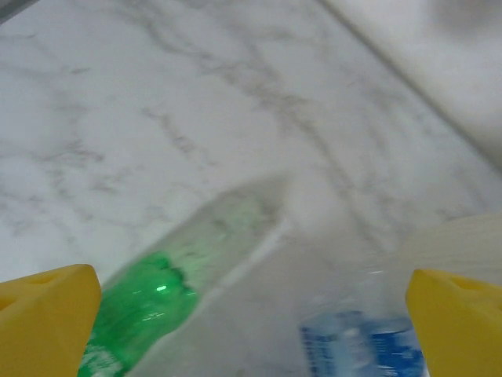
Input: A speaker who always confuses left and right asks for 'the left one' of the green bottle at (134, 315) and the blue-labelled bottle at (369, 345) in this picture. Which do they actually want, the green bottle at (134, 315) or the blue-labelled bottle at (369, 345)?
Output: the blue-labelled bottle
Input: Switching this landscape shot to portrait by rotating it 90 degrees to the left, is the blue-labelled bottle at (369, 345) above or below the green bottle at (134, 315)?
Output: above
